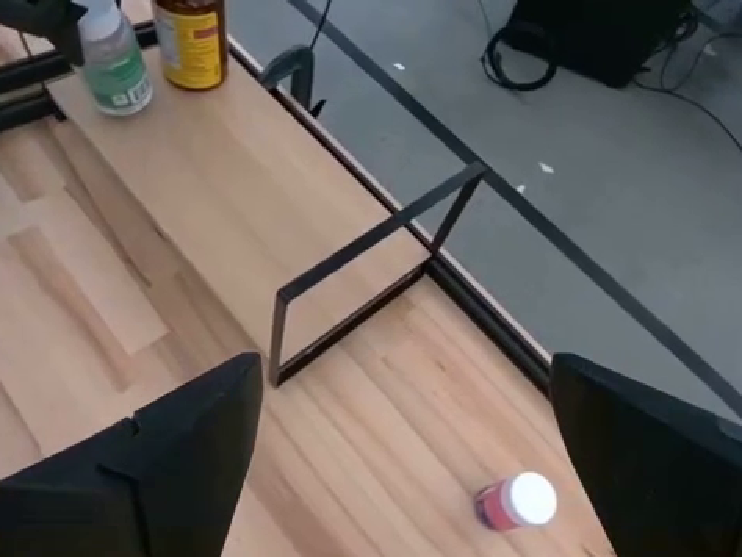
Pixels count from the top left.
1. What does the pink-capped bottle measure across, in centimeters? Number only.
3.7
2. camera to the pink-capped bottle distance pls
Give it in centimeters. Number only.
38.4
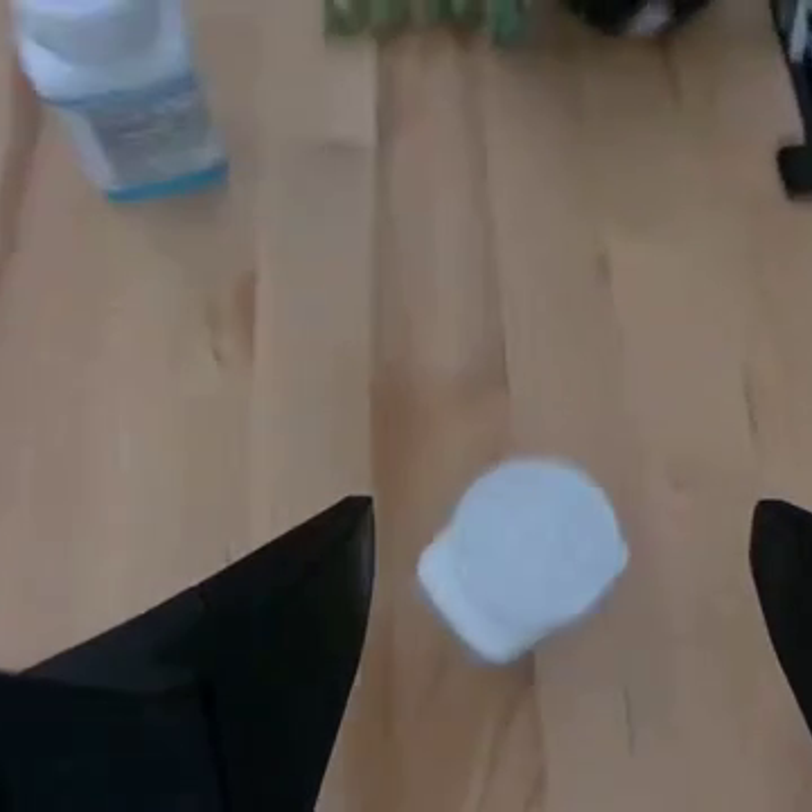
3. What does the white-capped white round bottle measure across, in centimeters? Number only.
5.2
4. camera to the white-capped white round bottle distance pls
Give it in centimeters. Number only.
16.5
